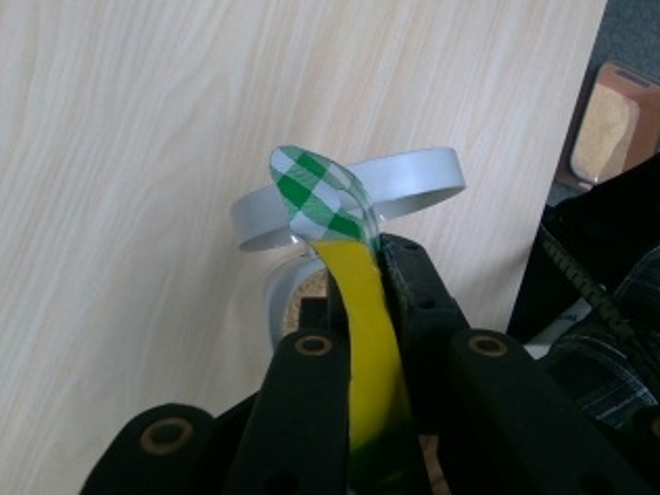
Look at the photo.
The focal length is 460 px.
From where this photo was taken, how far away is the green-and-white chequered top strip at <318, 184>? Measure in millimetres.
~91 millimetres
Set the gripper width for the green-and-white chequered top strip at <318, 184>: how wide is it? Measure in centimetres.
~1.8 centimetres
